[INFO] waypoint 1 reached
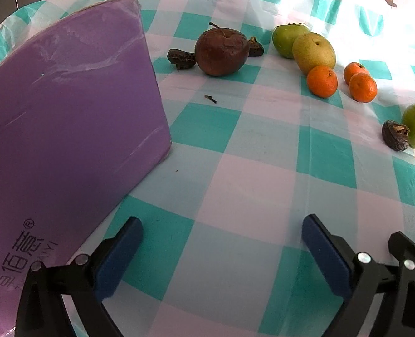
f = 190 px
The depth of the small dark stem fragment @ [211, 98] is 191 mm.
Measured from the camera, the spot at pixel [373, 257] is 87 mm away.
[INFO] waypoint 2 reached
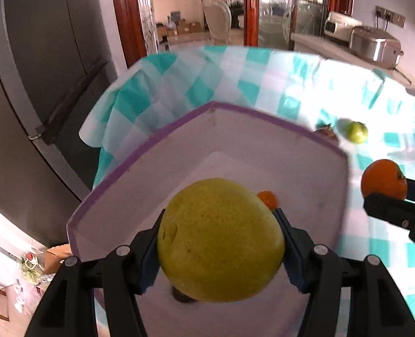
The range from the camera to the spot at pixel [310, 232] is 269 mm.
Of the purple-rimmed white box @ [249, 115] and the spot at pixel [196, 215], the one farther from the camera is the purple-rimmed white box @ [249, 115].
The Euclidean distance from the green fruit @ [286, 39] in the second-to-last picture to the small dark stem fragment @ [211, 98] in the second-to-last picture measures 161 mm.
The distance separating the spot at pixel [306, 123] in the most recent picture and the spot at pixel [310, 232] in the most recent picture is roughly 298 mm.
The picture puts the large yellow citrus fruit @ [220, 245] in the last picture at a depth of 69 mm.
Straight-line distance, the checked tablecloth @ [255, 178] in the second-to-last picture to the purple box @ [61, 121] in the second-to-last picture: 126 mm.
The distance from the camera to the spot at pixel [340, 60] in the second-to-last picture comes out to 240 mm.
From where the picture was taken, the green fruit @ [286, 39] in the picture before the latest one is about 217 mm away.
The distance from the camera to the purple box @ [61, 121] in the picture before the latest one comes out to 70 mm.
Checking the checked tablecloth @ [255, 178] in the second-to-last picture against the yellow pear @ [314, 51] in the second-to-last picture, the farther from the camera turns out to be the yellow pear.
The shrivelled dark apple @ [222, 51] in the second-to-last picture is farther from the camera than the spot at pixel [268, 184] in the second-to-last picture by 53 mm.
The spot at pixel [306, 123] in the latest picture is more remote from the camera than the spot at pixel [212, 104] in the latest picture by 120 mm.
